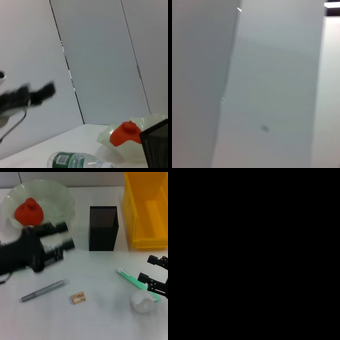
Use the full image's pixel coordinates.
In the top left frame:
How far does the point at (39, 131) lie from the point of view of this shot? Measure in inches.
approx. 36.2 inches
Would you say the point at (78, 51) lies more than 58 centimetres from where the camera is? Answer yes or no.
yes
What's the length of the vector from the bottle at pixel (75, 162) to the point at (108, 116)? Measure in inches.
approx. 17.7 inches
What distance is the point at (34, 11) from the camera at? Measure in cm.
approx. 96.6 centimetres
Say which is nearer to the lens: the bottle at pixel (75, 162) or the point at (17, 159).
the bottle at pixel (75, 162)
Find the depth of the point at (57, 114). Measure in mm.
approx. 972 millimetres
